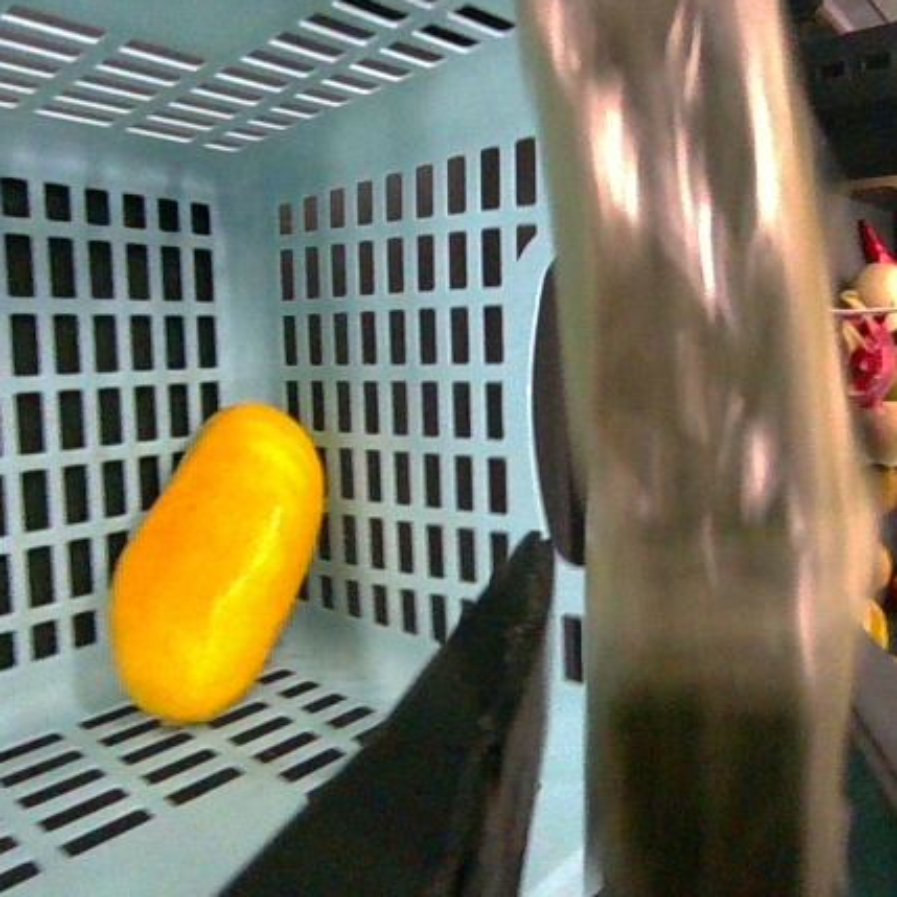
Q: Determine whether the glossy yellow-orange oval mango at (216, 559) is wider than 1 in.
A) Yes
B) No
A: A
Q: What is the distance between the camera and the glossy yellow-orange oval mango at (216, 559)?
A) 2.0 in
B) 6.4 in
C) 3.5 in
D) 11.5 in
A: D
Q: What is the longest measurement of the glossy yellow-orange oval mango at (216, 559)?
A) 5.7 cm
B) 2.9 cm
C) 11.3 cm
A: C
